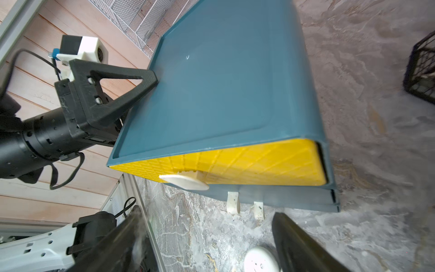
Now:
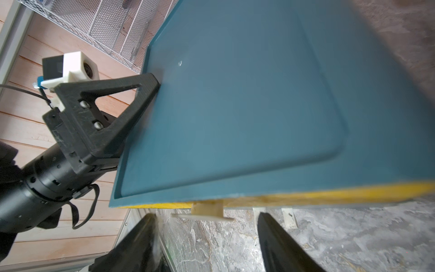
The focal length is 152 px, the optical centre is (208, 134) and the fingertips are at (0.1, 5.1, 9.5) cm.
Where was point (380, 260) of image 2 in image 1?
[333, 233]
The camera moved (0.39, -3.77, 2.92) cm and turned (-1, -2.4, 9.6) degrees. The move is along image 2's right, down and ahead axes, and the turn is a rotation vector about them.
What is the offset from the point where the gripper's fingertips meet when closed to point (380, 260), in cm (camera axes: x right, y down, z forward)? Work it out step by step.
Match in image 1: (333, 233)
Lens distortion: small
Corrected for the turn = (333, 233) rotated by (1, 2.4, -9.6) degrees = (358, 210)
Disparity in y = 210 - 260 = -50 px
Pixels from centre = 210 - 134 = 76 px
Depth = (focal length · move down - pixels from centre · move ahead) / disparity = (152 · (-3.77) - 76 · 2.92) / (-50) = (-573.04 - 221.92) / (-50) = -794.96 / (-50) = 15.9 cm
Right of the camera ≈ 18.0 cm
Down from the camera ≈ 12.3 cm
From the fingertips = (right, down, depth) - fingertips = (18.0, 12.3, 15.9) - (0.1, 5.1, 9.5) = (17.9, 7.2, 6.4) cm
Between the fingers? no
